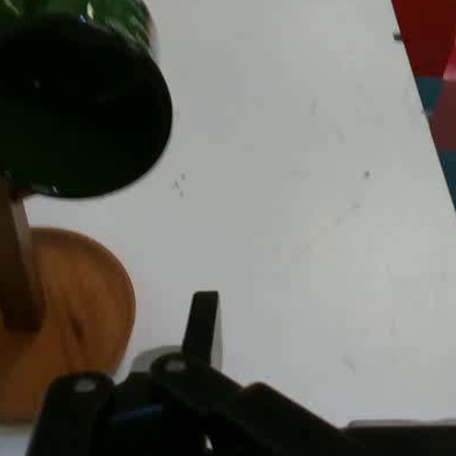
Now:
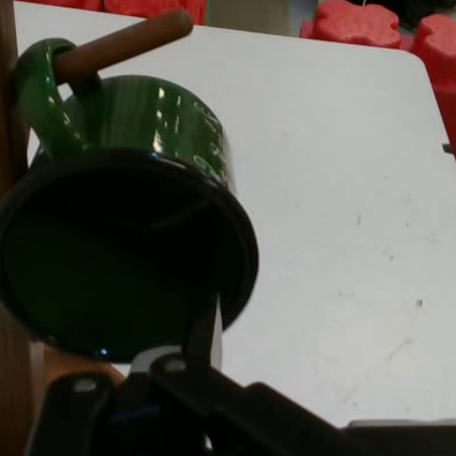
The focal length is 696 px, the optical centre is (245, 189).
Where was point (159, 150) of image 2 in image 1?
[81, 17]
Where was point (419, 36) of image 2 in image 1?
out of view
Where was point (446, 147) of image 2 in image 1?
[396, 36]
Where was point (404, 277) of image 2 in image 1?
[354, 153]
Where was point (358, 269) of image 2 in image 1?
[312, 149]
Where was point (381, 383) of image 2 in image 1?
[330, 240]
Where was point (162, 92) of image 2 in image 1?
out of view
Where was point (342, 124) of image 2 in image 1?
[298, 22]
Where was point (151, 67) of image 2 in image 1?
out of view
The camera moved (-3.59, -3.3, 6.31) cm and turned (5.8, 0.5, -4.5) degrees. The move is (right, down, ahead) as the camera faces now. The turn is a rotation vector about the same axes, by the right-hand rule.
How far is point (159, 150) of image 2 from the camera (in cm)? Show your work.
Match in image 1: (81, 17)
Lens distortion: small
Corrected for the turn = (81, 17) rotated by (-5.8, -0.5, 4.5) degrees = (89, 78)
Parallax in y = 78 - 150 = -72 px
Pixels from centre = 78 - 189 = -111 px
Depth = (focal length * move down - pixels from centre * move ahead) / parallax = (696 * (-3.3) - (-111) * 6.31) / (-72) = (-2296.8 - (-700.41)) / (-72) = -1596.39 / (-72) = 22.2 cm
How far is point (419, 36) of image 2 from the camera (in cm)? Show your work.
Match in image 1: out of view, so can't triangulate
Depth by eye: about 100.7 cm
